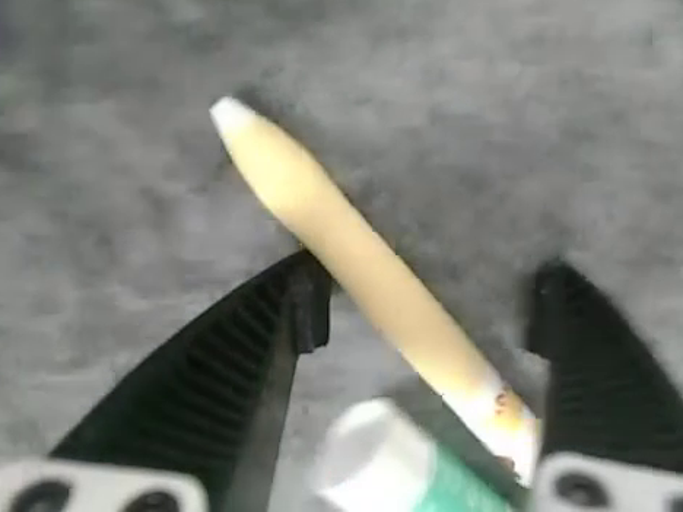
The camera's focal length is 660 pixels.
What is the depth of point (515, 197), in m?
0.112
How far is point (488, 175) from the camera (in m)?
0.111
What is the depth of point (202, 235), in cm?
11.5
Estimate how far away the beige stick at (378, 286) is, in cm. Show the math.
True size: about 1.1 cm
Opposite edges: (358, 305), (404, 263)
Apparent size = sqrt((404 - 358)^2 + (305 - 263)^2) = 62 px
Depth = focal length * true size / apparent size = 660 * 1.1 / 62 = 11.7 cm
